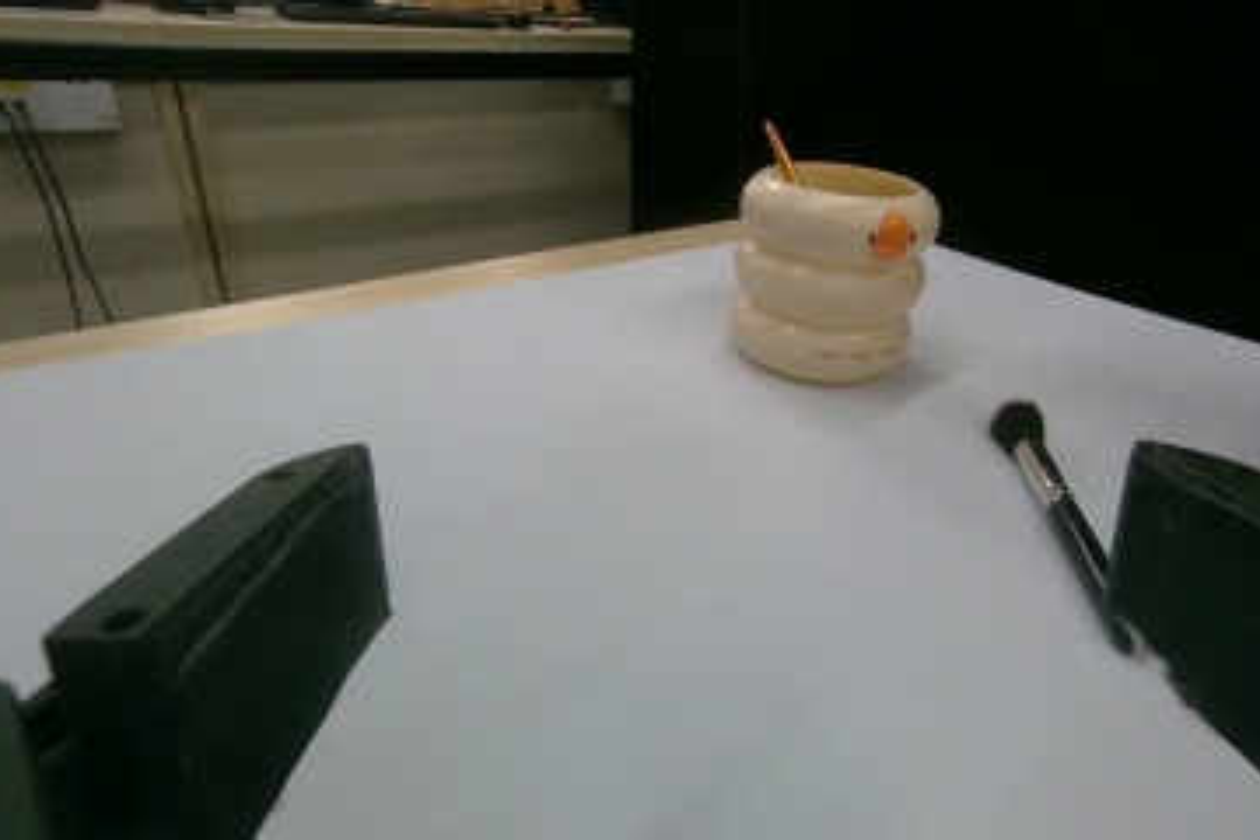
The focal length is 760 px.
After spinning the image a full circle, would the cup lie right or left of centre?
Right.
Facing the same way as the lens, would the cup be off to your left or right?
Right.
